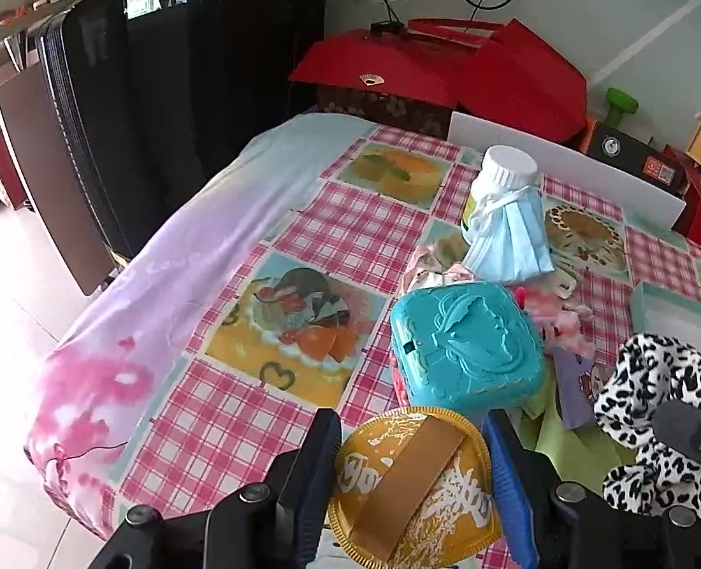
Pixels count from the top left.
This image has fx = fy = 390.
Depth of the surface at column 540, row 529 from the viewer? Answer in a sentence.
The depth is 6.1 cm.
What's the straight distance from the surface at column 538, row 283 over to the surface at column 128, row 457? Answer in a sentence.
They're about 34.9 cm apart.
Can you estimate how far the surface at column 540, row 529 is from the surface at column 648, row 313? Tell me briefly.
38.6 cm
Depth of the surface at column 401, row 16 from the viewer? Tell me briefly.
Maybe 72.5 cm.
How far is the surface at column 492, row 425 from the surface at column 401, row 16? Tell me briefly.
Straight line: 89.8 cm.
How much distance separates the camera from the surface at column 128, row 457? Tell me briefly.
Estimated at 23.4 cm.
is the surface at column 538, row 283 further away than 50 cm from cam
Nope.
